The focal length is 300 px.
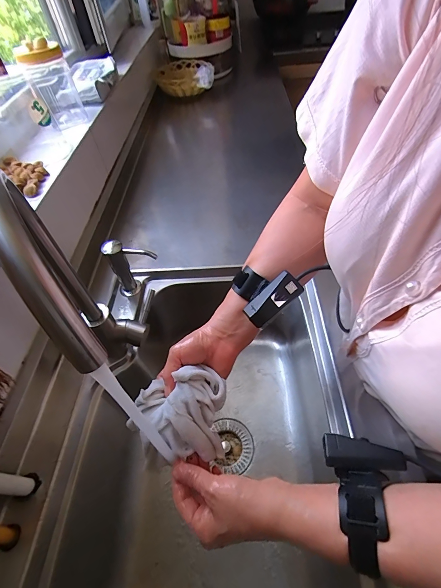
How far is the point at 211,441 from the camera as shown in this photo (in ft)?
1.156

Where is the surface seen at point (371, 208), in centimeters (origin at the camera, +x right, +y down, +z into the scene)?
(11.8, -6.7, 23.3)

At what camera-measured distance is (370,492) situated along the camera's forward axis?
0.863ft

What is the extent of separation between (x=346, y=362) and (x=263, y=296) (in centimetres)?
23.8

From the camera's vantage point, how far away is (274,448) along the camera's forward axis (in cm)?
59.5

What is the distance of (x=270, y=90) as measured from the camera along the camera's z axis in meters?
1.333

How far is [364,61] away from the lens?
0.744 feet

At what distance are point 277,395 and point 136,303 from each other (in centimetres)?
35.9

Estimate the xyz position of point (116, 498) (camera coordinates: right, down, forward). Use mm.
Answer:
(-183, 361, 524)

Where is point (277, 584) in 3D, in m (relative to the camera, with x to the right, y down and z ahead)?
(0.090, 0.462, 0.470)

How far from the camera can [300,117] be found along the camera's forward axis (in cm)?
33.7

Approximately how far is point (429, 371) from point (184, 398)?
24.2 centimetres

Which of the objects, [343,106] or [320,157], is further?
[320,157]

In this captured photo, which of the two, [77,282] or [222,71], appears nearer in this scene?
[77,282]

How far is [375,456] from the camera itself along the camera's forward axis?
0.931ft

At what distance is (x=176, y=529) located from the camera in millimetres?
534

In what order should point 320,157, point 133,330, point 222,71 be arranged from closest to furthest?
point 320,157
point 133,330
point 222,71

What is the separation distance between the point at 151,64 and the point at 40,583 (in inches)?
58.31

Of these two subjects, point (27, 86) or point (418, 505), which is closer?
point (418, 505)

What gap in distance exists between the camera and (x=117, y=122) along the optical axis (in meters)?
0.972

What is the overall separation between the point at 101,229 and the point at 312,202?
19.69 inches

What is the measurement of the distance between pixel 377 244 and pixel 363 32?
16.0 centimetres

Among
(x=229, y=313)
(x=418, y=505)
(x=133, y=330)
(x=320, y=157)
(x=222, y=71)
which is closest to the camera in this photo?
(x=418, y=505)
